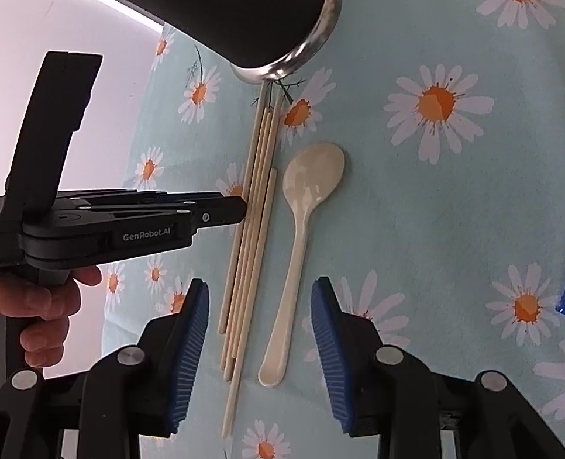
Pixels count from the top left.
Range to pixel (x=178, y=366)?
The depth is 8.3 centimetres.

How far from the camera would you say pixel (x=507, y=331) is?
Somewhere near 13.8 centimetres.

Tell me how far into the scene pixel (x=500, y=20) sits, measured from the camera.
Maybe 15.4 centimetres.

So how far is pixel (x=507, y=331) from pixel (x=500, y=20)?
That's roughly 16.8 centimetres.

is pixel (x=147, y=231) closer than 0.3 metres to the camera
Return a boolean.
True

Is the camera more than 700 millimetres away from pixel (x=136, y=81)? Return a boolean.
True

